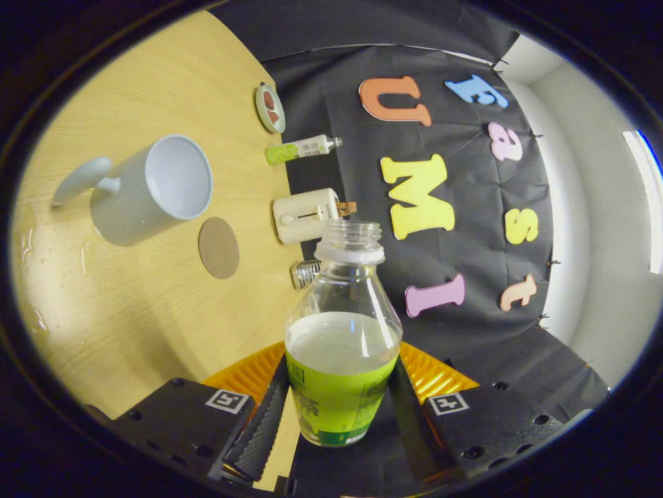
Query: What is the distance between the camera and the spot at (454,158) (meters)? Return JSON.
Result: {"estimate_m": 0.743}
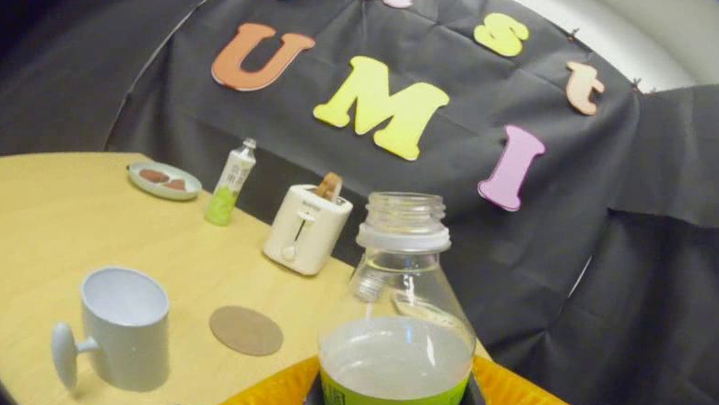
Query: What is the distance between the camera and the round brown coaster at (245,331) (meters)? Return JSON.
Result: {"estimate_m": 0.317}
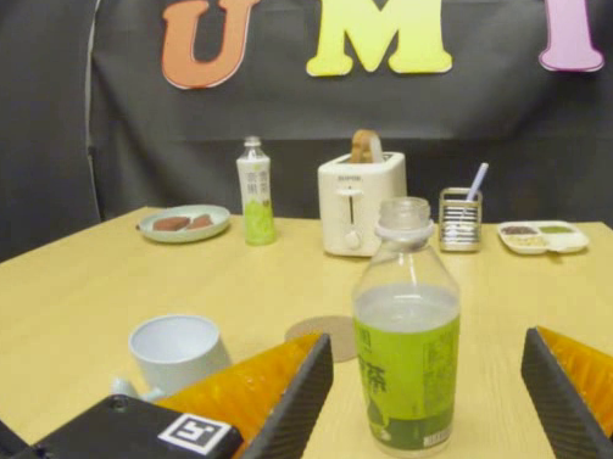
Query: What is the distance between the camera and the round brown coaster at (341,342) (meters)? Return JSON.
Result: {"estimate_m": 0.398}
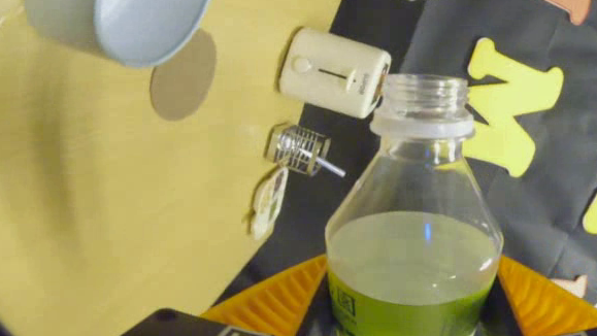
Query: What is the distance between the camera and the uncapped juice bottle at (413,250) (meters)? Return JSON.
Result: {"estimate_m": 0.092}
